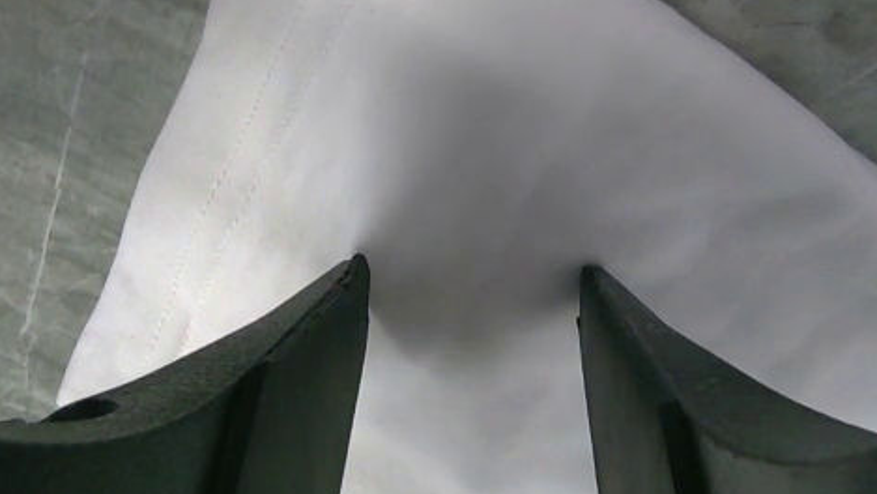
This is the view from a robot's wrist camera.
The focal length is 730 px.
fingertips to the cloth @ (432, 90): 4.0cm
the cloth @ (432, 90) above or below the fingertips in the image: above
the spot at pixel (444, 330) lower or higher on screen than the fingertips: lower
